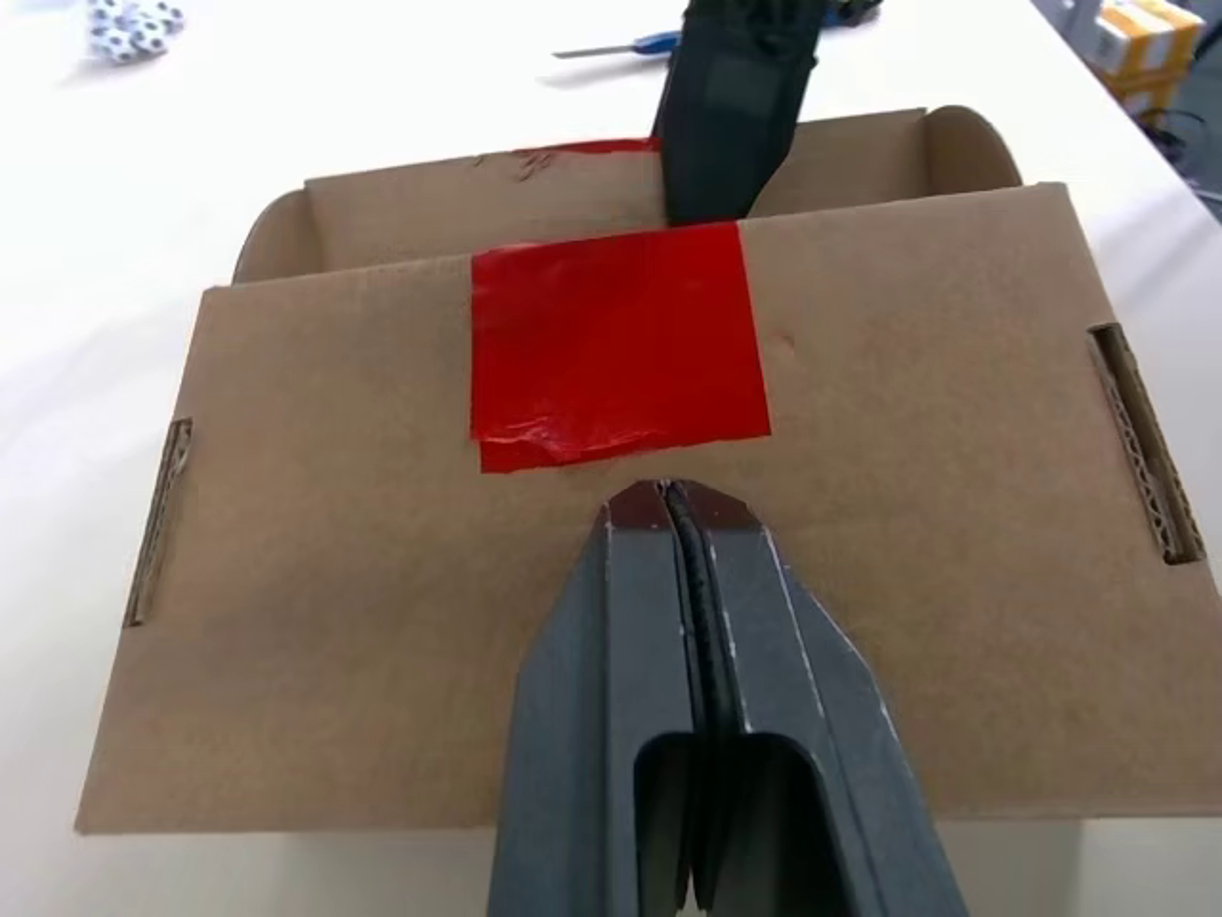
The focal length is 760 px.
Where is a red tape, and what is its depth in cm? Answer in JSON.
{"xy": [613, 344], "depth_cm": 11.7}
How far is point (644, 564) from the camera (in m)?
0.07
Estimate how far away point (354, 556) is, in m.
0.11
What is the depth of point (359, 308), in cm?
12.7
